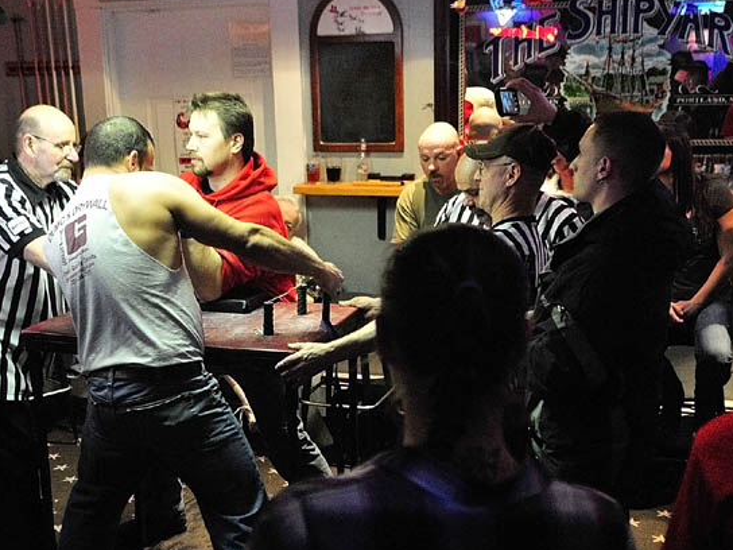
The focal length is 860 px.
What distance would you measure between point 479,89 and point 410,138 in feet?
1.98

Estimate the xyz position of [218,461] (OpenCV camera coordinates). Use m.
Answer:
(-0.44, 0.56, 2.60)

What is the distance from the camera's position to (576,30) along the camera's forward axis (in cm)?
539

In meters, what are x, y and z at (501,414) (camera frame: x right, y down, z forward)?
(0.19, 0.19, 1.19)

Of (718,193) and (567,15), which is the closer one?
(718,193)

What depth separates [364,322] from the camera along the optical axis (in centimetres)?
327

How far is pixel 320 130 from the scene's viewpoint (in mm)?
5999

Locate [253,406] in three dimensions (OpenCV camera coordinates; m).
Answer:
(-0.42, 0.49, 3.24)

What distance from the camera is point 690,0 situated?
5.17m

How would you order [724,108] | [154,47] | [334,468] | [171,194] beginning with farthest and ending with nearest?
1. [154,47]
2. [724,108]
3. [334,468]
4. [171,194]

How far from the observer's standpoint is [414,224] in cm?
466

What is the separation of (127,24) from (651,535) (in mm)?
5037

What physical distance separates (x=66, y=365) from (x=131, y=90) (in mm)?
2881

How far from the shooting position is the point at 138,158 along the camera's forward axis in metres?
2.81

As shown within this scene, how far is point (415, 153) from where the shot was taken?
5865 millimetres

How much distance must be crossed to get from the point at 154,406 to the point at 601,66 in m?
3.96

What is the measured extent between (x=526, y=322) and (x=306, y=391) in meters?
3.15

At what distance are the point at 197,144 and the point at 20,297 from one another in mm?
950

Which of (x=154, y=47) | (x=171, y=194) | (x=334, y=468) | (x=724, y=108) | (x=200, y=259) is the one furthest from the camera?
(x=154, y=47)

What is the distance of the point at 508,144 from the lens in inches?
114

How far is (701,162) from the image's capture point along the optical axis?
532 centimetres

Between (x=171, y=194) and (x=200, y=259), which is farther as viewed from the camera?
(x=200, y=259)

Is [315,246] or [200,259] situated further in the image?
[315,246]
